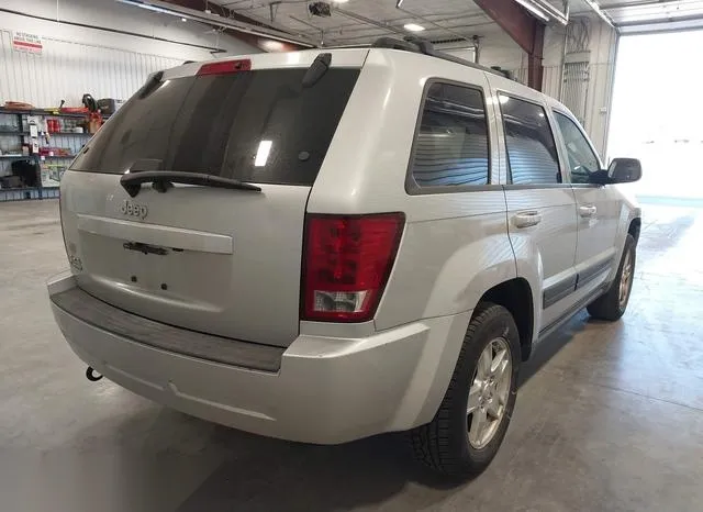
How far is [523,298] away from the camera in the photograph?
2311 mm

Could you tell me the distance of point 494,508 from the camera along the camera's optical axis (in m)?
1.91

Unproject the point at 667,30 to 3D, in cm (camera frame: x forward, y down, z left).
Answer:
(1203, -522, -731)

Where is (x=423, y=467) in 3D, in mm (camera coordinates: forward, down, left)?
(2131, 867, -295)

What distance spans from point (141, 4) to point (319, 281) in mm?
10972

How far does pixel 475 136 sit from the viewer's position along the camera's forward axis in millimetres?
2033

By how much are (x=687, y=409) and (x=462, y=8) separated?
11856mm

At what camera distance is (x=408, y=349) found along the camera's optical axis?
1.59m

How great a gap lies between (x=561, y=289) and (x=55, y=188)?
12582 mm

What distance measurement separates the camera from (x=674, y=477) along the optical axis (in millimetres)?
2127

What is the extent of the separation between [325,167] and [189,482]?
54.3 inches

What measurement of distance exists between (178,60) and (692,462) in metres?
15.5

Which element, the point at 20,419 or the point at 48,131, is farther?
the point at 48,131

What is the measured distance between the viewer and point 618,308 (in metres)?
4.15

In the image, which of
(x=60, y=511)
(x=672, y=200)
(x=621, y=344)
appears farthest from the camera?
(x=672, y=200)

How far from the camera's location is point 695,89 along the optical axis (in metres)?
13.5

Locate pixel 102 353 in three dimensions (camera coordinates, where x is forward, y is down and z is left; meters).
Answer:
(1.83, 0.34, 0.88)

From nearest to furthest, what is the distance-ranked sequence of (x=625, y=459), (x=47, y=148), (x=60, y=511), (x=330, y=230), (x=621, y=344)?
(x=330, y=230) → (x=60, y=511) → (x=625, y=459) → (x=621, y=344) → (x=47, y=148)

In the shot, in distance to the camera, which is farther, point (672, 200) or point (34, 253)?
point (672, 200)

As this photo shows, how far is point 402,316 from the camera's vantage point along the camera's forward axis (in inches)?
62.2

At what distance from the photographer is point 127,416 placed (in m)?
2.54

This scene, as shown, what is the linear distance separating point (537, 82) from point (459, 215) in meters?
13.2
